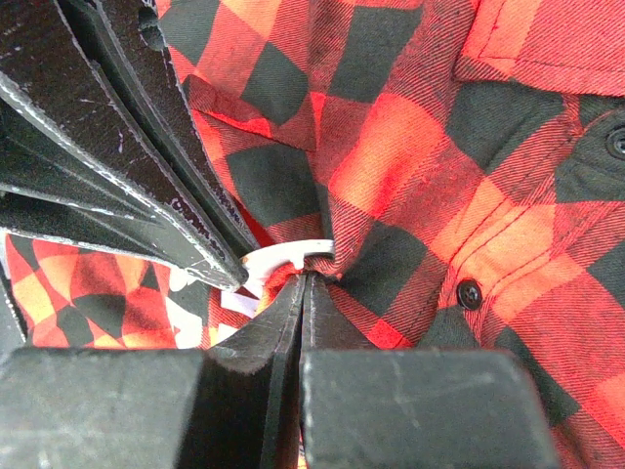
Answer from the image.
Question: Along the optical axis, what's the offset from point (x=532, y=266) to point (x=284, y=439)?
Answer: -3.2 inches.

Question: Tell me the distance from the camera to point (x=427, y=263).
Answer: 6.3 inches.

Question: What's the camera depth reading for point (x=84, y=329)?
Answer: 12.1 inches.

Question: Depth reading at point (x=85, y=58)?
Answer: 3.0 inches.

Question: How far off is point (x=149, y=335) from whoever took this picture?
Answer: 9.8 inches.

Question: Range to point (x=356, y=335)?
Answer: 3.3 inches.

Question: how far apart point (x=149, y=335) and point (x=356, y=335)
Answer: 8.2 inches.

